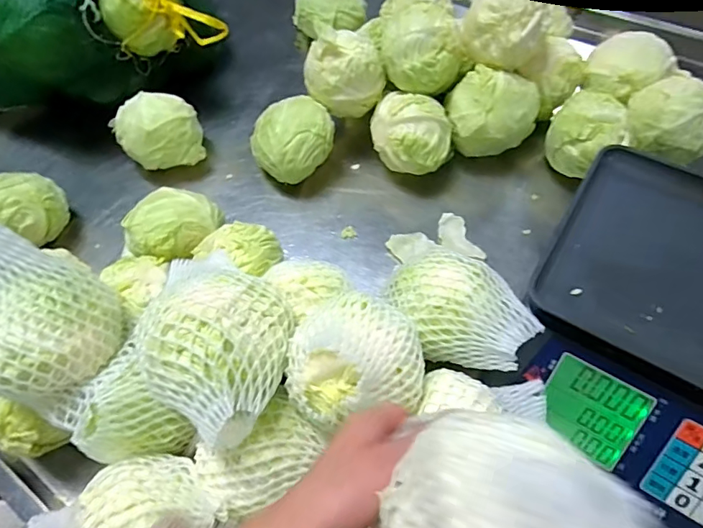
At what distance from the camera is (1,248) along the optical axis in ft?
1.314

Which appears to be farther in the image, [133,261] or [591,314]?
[133,261]

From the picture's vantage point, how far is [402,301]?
0.495 meters

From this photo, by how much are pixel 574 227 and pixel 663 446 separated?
0.219m

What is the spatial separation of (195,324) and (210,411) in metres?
0.070

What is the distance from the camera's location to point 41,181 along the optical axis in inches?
24.58

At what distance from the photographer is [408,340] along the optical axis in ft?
1.381

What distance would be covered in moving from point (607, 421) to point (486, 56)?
46.3cm

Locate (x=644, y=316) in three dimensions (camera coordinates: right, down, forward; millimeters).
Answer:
(278, 49, 443)

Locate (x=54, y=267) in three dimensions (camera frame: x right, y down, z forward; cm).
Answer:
(-26.7, 0.3, 42.0)

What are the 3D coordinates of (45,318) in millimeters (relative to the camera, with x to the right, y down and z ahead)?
(-262, 47, 400)

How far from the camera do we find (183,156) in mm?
689

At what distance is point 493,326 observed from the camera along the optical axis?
463 mm

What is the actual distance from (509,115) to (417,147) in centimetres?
13.2

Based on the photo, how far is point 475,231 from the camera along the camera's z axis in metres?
0.638

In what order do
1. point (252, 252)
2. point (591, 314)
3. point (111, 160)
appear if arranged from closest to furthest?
1. point (591, 314)
2. point (252, 252)
3. point (111, 160)

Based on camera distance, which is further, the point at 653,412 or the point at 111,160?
the point at 111,160

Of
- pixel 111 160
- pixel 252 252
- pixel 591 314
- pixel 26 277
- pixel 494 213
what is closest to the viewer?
pixel 26 277

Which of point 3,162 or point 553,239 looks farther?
point 3,162

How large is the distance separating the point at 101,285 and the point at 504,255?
1.568 feet

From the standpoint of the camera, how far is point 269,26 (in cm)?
90.1

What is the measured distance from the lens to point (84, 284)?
43.0cm

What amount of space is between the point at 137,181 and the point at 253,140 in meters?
0.200
